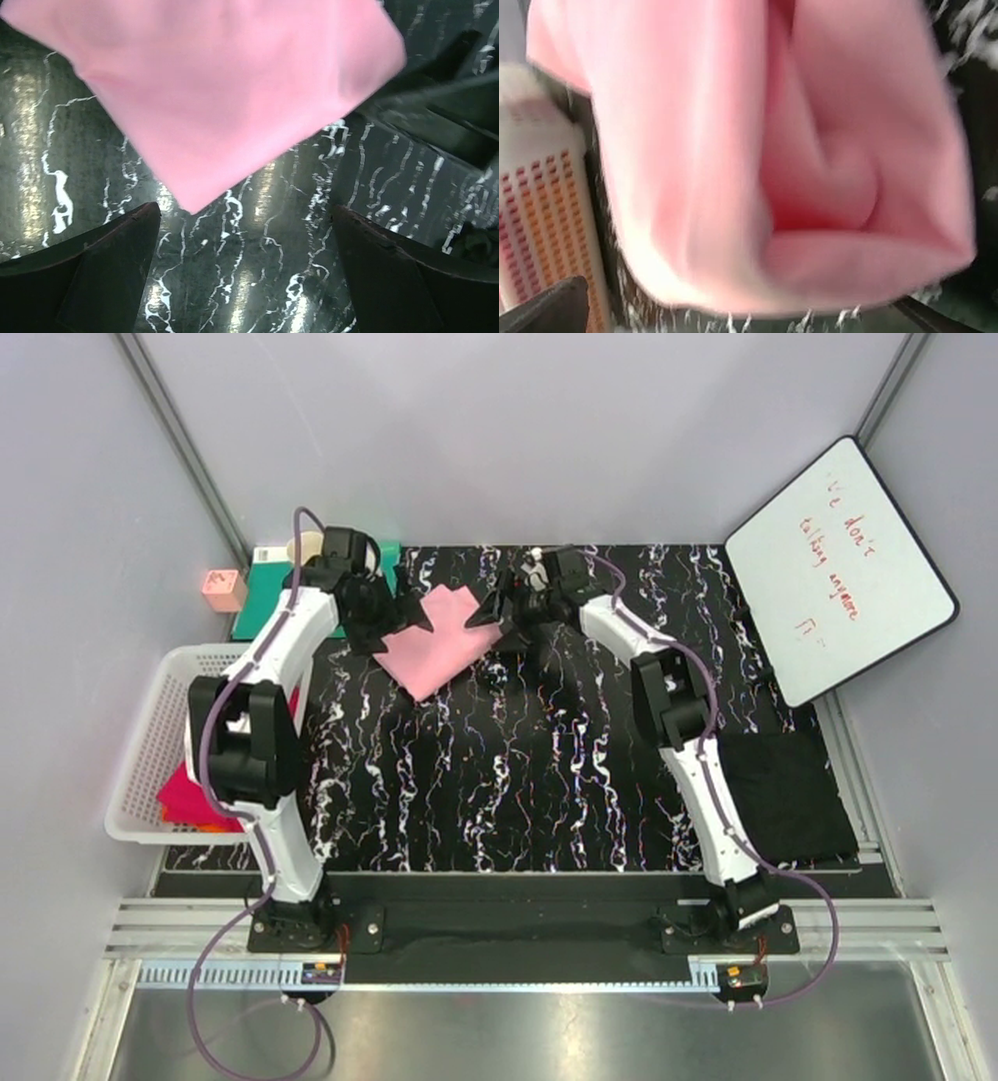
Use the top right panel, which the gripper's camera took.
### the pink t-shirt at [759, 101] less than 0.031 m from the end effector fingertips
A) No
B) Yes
A)

